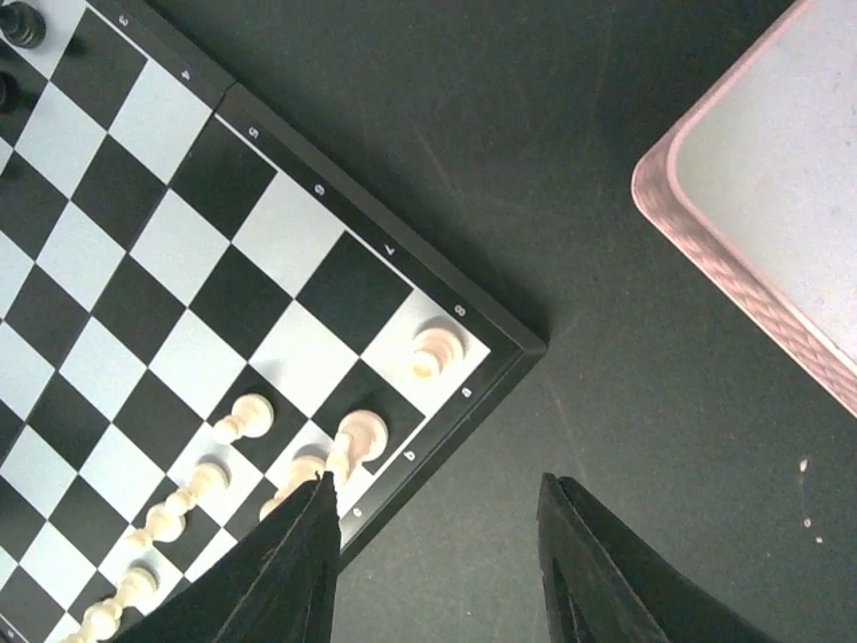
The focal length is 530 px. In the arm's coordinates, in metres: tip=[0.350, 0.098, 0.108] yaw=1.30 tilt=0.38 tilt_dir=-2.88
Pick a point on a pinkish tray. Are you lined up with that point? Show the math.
Pinkish tray: pixel (747, 184)
Spot straight below the gripper: (485, 390)
Error right in the picture ≈ 0.079 m
Error up in the picture ≈ 0.066 m
Picture right, in the arm's axes = (cos(yaw), sin(yaw)) = (cos(1.30), sin(1.30)) = (0.267, 0.964)
Picture up, in the arm's axes = (-sin(yaw), cos(yaw)) = (-0.964, 0.267)
Move = error right × picture right + error up × picture up = 0.079 × (0.267, 0.964) + 0.066 × (-0.964, 0.267) = (-0.043, 0.094) m
Target = tip + move = (0.350, 0.098) + (-0.043, 0.094) = (0.307, 0.192) m
Length of the move = √((-0.043)² + 0.094²) = 0.103 m
Lined up (within 0.02 m)? 0.103 ≥ 0.02, so no
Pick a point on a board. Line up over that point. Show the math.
Board: pixel (194, 261)
Spot straight below the gripper: (485, 390)
Error right in the picture ≈ -0.107 m
Error up in the picture ≈ 0.043 m
Picture right, in the arm's axes = (cos(yaw), sin(yaw)) = (cos(1.30), sin(1.30)) = (0.267, 0.964)
Picture up, in the arm's axes = (-sin(yaw), cos(yaw)) = (-0.964, 0.267)
Move = error right × picture right + error up × picture up = -0.107 × (0.267, 0.964) + 0.043 × (-0.964, 0.267) = (-0.070, -0.092) m
Target = tip + move = (0.350, 0.098) + (-0.070, -0.092) = (0.280, 0.006) m
Length of the move = √((-0.070)² + (-0.092)²) = 0.116 m
Already lined up (within 0.02 m)? 0.116 ≥ 0.02, so no
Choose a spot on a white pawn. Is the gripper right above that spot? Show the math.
White pawn: pixel (251, 418)
Spot straight below the gripper: (485, 390)
Error right in the picture ≈ -0.085 m
Error up in the picture ≈ -0.014 m
Picture right, in the arm's axes = (cos(yaw), sin(yaw)) = (cos(1.30), sin(1.30)) = (0.267, 0.964)
Picture up, in the arm's axes = (-sin(yaw), cos(yaw)) = (-0.964, 0.267)
Move = error right × picture right + error up × picture up = -0.085 × (0.267, 0.964) + (-0.014) × (-0.964, 0.267) = (-0.009, -0.086) m
Target = tip + move = (0.350, 0.098) + (-0.009, -0.086) = (0.341, 0.012) m
Length of the move = √((-0.009)² + (-0.086)²) = 0.086 m
Lined up (within 0.02 m)? 0.086 ≥ 0.02, so no
